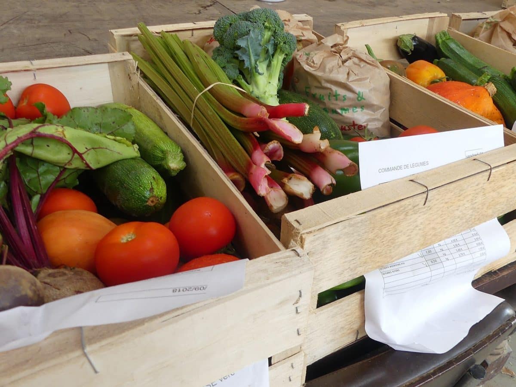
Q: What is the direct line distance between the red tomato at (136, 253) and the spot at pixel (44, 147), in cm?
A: approximately 19.7 centimeters
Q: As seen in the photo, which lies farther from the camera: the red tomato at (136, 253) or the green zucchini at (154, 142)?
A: the green zucchini
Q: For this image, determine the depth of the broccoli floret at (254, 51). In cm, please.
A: approximately 97.0 centimeters
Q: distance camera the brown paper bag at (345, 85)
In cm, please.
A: approximately 103.3 centimeters
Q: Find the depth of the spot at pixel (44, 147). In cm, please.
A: approximately 76.5 centimeters
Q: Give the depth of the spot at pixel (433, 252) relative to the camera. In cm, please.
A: approximately 78.4 centimeters
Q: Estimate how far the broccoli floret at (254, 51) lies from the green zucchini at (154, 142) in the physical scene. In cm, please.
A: approximately 23.2 centimeters
